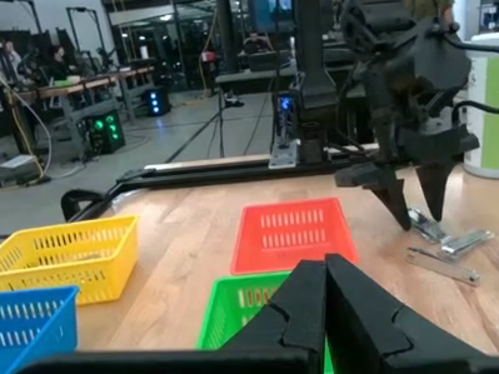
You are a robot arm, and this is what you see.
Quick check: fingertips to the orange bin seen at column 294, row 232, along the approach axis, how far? approx. 13.7 inches
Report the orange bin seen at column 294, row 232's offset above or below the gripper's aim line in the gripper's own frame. 5.9 inches down
